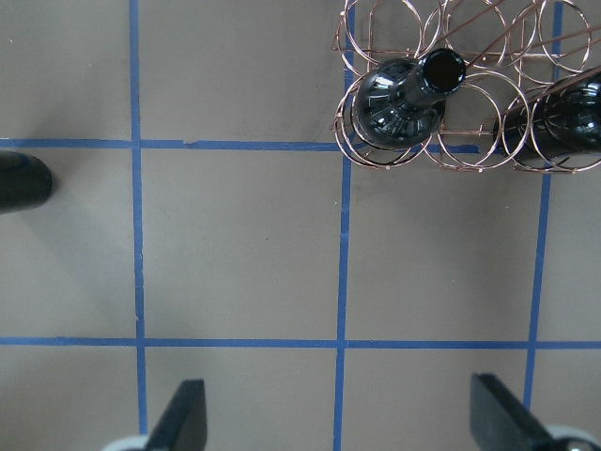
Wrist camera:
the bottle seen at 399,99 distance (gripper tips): 23 centimetres.
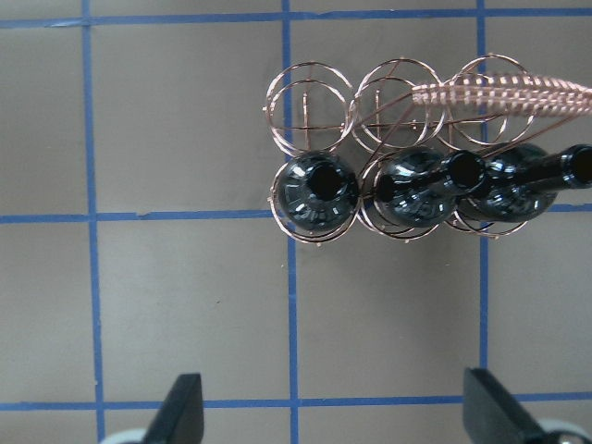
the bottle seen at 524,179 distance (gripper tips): 25 centimetres.
